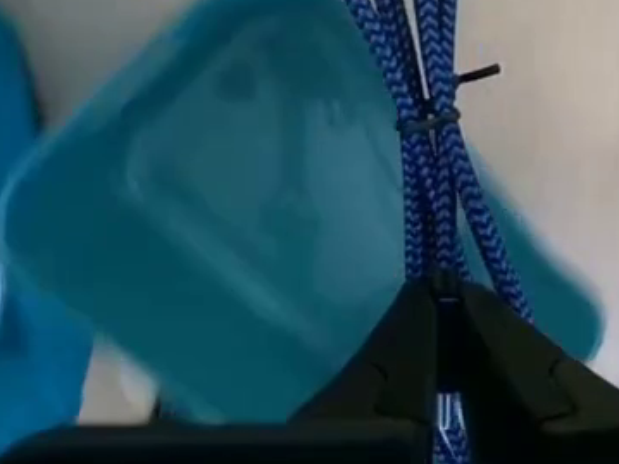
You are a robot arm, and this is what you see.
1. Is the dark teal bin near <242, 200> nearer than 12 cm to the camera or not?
no
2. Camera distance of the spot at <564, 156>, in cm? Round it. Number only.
27
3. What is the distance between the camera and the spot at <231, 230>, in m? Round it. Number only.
0.27
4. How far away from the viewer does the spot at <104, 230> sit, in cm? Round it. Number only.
27
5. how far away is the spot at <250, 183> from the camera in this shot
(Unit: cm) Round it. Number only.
26
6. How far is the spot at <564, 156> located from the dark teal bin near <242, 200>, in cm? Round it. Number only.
16
